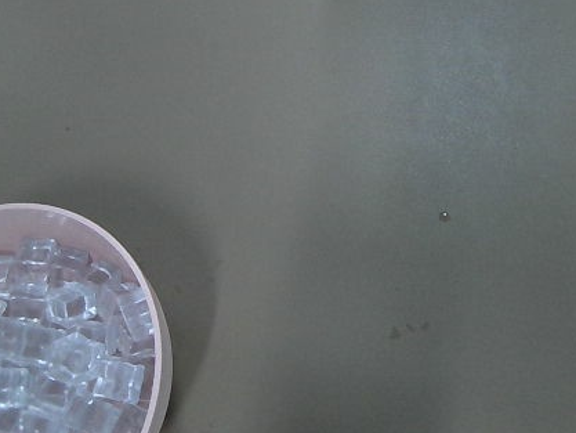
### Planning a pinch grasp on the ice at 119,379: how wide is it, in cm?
2.7 cm

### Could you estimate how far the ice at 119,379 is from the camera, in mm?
383 mm

